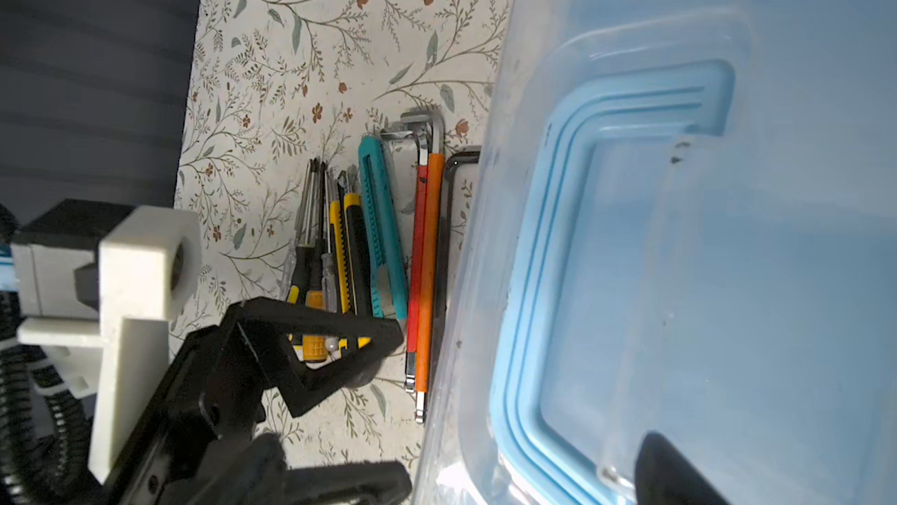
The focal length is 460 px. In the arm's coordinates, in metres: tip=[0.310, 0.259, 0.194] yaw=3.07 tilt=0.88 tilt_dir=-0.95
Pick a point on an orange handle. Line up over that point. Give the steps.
Orange handle: at (436, 158)
Going straight down, the gripper lands at: (672, 350)
Gap right in the picture ≈ -0.150 m
Gap up in the picture ≈ 0.116 m
Picture right, in the arm's axes = (cos(yaw), sin(yaw)) = (cos(3.07), sin(3.07)) = (-0.997, 0.072)
Picture up, in the arm's axes = (-sin(yaw), cos(yaw)) = (-0.072, -0.997)
Move = gap right · picture right + gap up · picture up = -0.150 · (-0.997, 0.072) + 0.116 · (-0.072, -0.997) = (0.141, -0.126) m
Goal = tip + move = (0.310, 0.259) + (0.141, -0.126) = (0.451, 0.133) m
Length of the move = √(0.141² + (-0.126)²) = 0.189 m
Lined up to begin with (within 0.02 m)? 0.189 ≥ 0.02, so no
